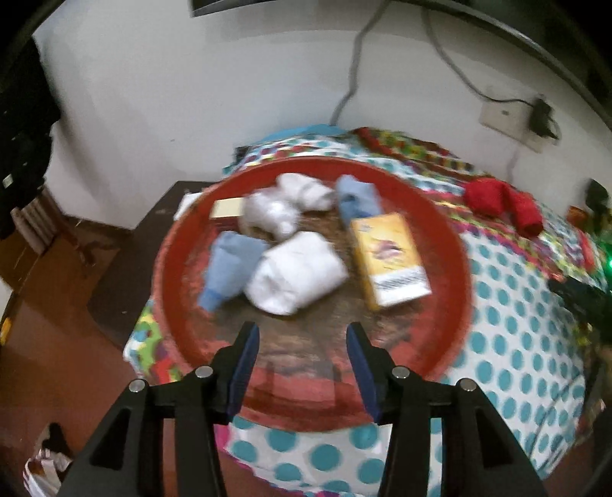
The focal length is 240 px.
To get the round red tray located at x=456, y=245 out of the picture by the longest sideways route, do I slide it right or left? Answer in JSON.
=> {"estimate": "left"}
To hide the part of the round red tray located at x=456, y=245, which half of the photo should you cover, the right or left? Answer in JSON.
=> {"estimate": "right"}
